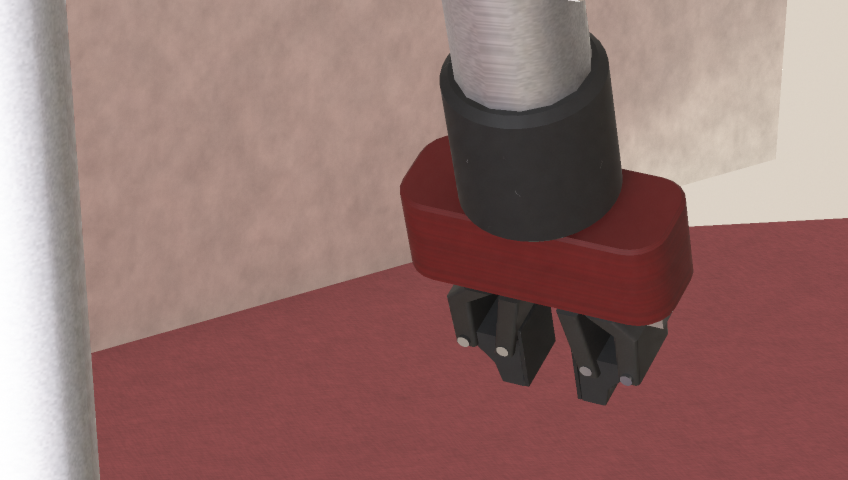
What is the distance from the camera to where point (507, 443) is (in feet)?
16.34

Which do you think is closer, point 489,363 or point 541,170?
point 541,170

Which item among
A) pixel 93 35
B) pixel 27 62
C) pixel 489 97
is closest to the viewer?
pixel 27 62

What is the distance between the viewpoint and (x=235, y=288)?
5.53 m

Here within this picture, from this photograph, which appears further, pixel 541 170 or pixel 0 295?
pixel 541 170

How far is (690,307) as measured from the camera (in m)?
5.67

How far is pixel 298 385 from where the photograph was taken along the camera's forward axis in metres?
5.19

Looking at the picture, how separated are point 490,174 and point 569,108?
36 mm

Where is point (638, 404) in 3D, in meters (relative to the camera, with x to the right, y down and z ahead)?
(0.323, 0.248, 5.175)

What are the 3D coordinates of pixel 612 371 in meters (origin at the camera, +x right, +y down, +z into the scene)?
(0.065, 0.045, 1.179)

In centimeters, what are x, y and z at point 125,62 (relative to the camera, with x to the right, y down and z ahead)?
(-45.4, -27.0, 522.5)

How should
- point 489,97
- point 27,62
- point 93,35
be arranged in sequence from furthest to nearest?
point 93,35, point 489,97, point 27,62

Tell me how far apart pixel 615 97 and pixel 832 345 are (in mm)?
876

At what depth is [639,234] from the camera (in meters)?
1.13

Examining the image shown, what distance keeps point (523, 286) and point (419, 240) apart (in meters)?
0.04

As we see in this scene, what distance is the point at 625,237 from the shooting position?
1128 mm

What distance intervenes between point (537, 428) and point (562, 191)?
12.950 ft

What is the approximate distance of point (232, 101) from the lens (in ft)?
17.80

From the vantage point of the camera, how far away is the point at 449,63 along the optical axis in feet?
3.67

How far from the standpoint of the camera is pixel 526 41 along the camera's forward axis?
1.08 m

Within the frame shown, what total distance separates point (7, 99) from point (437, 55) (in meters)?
5.00

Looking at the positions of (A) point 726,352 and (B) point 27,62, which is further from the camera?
(A) point 726,352

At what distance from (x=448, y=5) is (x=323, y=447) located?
386.8 cm
